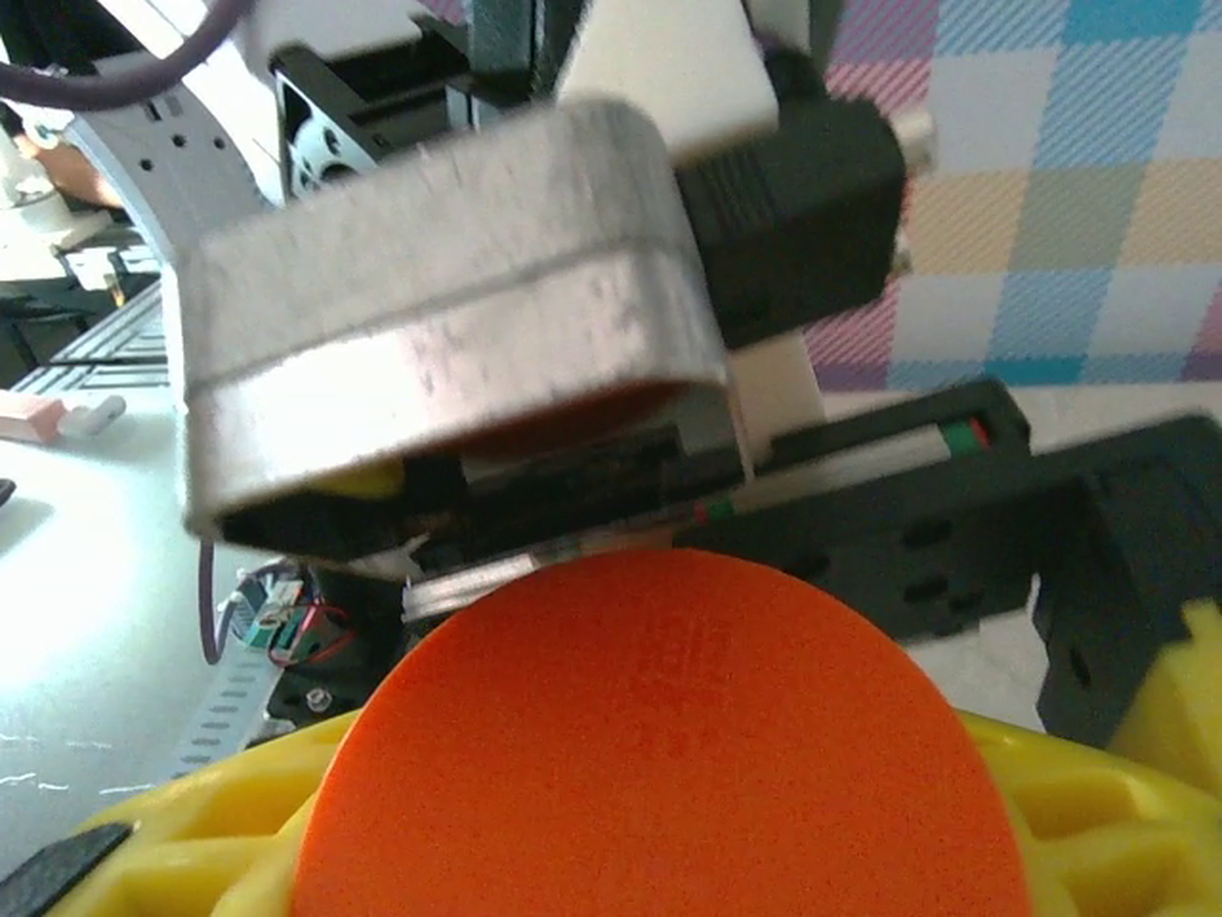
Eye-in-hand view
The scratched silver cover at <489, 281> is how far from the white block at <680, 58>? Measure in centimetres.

2.8 centimetres or so.

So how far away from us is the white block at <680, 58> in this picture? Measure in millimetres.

It's 61 millimetres away.

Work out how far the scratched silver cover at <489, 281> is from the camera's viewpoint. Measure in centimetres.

About 4.9 centimetres from the camera.

